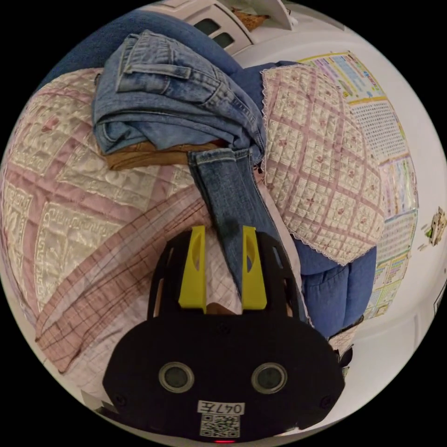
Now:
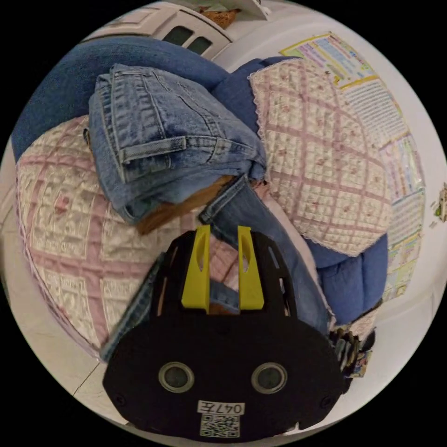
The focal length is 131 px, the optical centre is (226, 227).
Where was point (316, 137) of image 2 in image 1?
[317, 135]
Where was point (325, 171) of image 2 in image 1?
[323, 169]
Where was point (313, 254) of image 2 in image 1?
[300, 258]
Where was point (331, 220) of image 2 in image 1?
[324, 221]
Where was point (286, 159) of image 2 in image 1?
[285, 150]
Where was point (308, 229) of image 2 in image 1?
[299, 228]
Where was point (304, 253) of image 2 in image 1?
[291, 254]
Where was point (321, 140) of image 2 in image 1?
[322, 139]
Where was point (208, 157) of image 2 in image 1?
[208, 96]
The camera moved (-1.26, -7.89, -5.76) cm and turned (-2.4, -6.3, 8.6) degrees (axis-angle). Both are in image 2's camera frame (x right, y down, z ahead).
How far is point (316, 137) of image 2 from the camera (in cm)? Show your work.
In image 1: (317, 135)
Lens distortion: too large to triangulate
Depth by eye: about 37.2 cm
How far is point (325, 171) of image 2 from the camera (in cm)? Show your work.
In image 1: (323, 169)
Lens distortion: too large to triangulate
Depth by eye: about 40.7 cm
